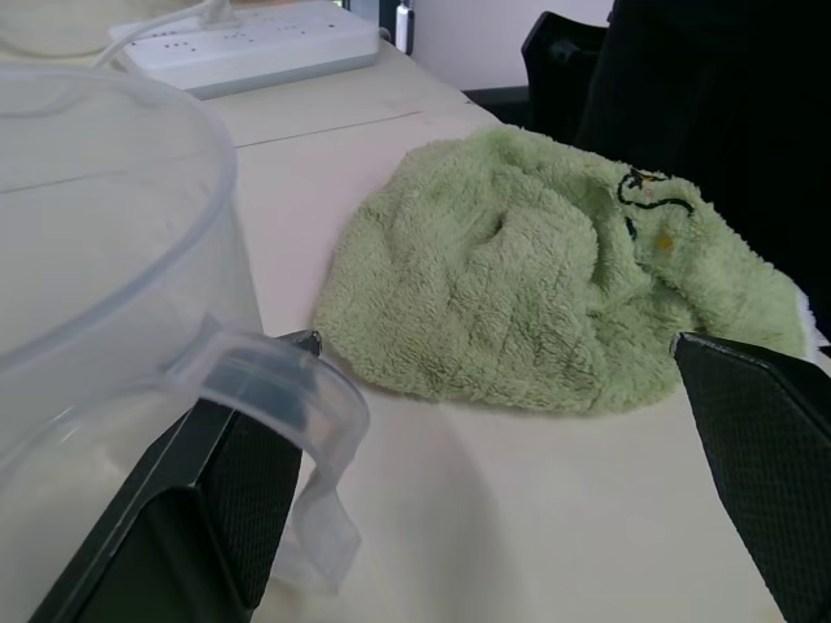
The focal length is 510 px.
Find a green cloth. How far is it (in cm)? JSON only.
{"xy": [526, 271], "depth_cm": 17.6}
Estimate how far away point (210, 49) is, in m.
0.356
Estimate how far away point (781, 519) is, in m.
0.067
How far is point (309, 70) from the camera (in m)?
0.394
